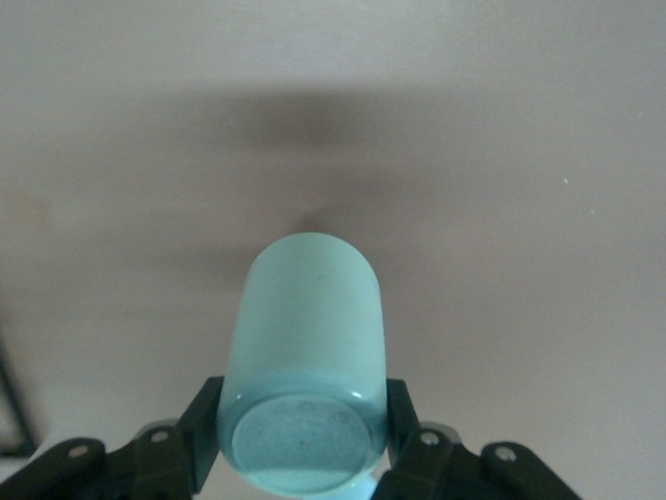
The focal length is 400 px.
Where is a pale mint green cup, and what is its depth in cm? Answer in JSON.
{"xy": [302, 414], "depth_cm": 11.9}
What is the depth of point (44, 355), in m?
0.319
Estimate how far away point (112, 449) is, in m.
0.368
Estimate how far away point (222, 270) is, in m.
0.289
